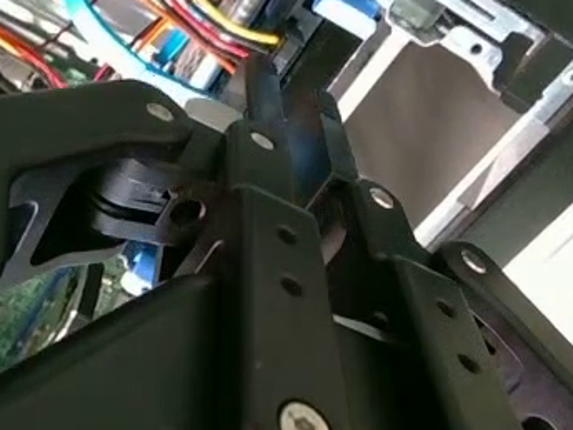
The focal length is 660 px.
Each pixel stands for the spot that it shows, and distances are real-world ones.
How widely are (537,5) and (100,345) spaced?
0.131 m

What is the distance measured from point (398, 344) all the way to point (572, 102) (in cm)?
11.0

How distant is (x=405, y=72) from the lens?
1.011ft

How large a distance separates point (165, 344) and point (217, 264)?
0.020 meters

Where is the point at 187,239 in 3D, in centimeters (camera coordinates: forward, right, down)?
(11.8, -1.8, 0.4)

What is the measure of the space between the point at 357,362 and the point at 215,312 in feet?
0.069

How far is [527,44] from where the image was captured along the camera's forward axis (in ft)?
0.551

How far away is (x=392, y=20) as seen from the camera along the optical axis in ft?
0.563

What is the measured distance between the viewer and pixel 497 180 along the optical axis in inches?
7.44

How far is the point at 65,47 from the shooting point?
0.325 metres

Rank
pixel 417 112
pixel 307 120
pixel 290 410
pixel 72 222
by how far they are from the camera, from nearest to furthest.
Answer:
pixel 290 410 < pixel 72 222 < pixel 307 120 < pixel 417 112

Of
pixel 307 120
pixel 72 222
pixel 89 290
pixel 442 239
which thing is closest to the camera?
pixel 72 222

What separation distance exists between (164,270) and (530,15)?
0.105 metres

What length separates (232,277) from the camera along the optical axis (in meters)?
0.086

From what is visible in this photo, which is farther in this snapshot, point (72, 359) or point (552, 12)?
point (552, 12)

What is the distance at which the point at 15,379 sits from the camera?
65 mm

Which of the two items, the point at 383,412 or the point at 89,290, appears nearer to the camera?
the point at 383,412

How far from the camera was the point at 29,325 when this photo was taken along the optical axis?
41.2cm

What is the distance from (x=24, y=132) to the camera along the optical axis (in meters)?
0.089

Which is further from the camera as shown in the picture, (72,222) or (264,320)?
(72,222)

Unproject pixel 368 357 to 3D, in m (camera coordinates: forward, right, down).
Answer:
(0.093, 0.011, 0.019)

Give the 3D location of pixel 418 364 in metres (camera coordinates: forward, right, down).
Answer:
(0.089, 0.017, 0.019)

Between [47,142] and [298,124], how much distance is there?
7.6 cm
